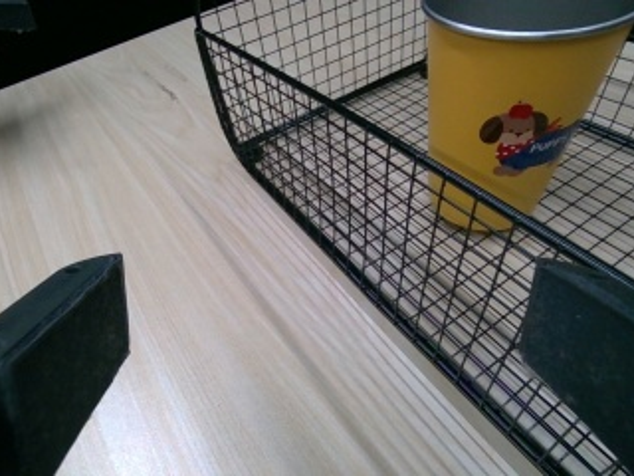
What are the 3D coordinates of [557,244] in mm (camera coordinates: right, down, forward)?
(54, 2, 102)

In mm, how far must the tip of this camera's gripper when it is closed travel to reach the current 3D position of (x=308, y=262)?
145

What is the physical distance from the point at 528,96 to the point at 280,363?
0.162 meters

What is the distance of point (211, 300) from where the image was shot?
24.4 cm

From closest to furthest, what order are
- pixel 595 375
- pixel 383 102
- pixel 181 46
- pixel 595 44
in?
pixel 595 375 < pixel 595 44 < pixel 383 102 < pixel 181 46

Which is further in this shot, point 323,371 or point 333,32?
point 333,32

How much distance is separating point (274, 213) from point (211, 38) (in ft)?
0.379

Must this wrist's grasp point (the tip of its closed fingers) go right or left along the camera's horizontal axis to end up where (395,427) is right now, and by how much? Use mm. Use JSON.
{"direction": "right", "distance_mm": 34}

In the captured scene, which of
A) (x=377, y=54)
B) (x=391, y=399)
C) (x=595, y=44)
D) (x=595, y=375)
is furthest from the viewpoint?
(x=377, y=54)

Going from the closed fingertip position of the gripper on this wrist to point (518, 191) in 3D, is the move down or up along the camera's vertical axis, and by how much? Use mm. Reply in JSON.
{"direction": "up", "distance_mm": 30}

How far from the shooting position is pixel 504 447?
0.182 m

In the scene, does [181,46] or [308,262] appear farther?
[181,46]

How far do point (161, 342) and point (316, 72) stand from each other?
0.974ft

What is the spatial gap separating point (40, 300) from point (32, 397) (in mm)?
16

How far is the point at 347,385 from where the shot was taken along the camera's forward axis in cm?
20.4

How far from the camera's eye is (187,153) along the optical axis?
13.63 inches

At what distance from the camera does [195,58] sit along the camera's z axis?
1.554 feet

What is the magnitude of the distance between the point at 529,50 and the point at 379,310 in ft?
0.437

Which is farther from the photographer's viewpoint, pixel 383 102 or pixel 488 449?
pixel 383 102

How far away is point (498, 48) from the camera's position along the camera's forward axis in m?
0.167

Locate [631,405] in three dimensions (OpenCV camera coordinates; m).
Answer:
(0.048, 0.026, 0.071)

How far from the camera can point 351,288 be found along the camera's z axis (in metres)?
0.242

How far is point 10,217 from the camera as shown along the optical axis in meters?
0.312

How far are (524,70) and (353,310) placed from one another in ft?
0.438

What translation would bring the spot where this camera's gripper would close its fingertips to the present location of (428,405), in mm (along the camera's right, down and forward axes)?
(50, 68, 83)

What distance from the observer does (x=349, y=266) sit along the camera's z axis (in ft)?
0.804

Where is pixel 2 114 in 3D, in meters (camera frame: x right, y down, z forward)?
(-0.338, -0.133, 0.433)
